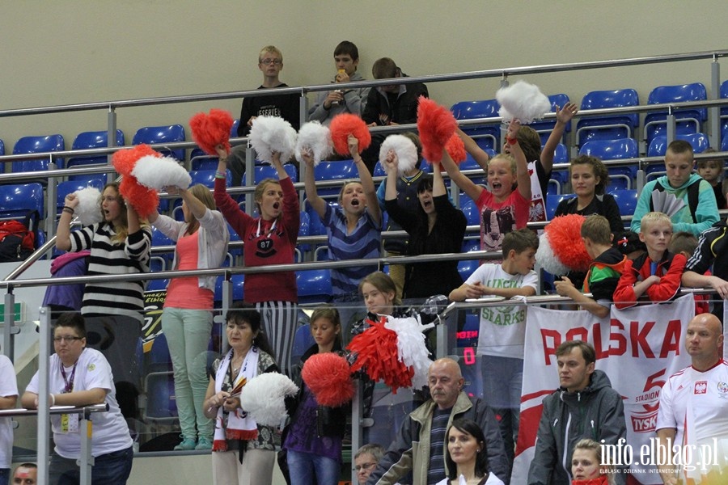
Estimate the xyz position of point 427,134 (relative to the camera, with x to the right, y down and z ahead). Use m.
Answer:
(0.33, -0.56, 12.85)

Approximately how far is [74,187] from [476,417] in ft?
28.6

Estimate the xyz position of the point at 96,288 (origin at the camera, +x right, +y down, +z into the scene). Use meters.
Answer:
(-1.44, 0.25, 13.27)

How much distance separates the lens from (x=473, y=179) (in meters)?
16.7

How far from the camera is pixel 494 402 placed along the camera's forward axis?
1106 cm

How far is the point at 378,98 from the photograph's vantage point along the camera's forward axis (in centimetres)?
1791

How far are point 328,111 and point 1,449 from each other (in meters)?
6.35

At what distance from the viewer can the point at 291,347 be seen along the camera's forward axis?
11742 mm

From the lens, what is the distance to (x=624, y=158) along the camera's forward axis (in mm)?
16953

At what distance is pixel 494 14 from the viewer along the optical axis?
2166 centimetres

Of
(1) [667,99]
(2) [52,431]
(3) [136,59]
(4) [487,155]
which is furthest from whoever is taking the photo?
(3) [136,59]

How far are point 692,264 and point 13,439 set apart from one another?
3569 mm

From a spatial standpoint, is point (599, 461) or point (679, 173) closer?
point (599, 461)

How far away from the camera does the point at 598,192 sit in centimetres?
1277

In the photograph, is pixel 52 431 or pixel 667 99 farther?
pixel 667 99

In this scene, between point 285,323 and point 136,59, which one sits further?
point 136,59

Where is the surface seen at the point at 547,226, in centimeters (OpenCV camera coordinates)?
(88, -8, 1184)

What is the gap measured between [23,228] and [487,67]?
5.06 metres

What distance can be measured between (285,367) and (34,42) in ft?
41.2

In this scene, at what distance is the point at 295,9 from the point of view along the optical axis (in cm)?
2314

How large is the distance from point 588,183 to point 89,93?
11.5 metres

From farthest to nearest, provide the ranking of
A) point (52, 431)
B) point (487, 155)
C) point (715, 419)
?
point (487, 155)
point (52, 431)
point (715, 419)

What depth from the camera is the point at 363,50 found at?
74.1 ft
